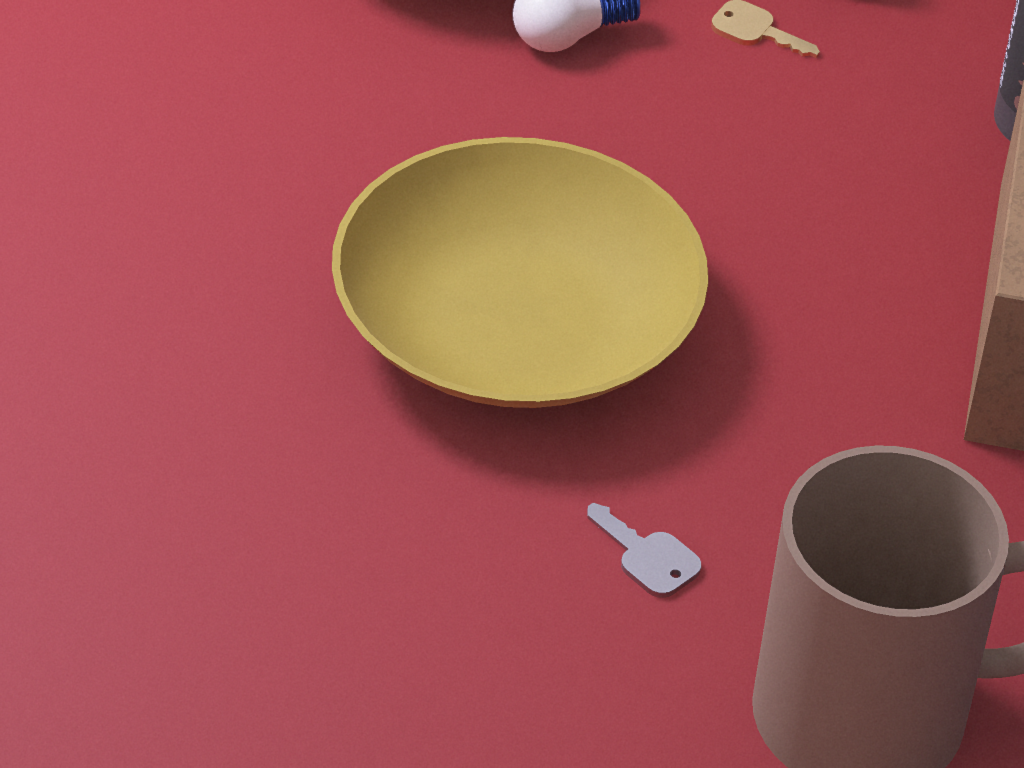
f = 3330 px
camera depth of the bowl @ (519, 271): 1.3 meters.
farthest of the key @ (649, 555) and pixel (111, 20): Pixel (111, 20).
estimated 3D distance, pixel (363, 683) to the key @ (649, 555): 0.1 meters.
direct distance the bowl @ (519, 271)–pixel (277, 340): 0.1 meters.
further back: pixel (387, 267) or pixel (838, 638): Pixel (387, 267).
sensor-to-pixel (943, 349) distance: 1.3 meters.
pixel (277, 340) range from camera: 1.2 meters.
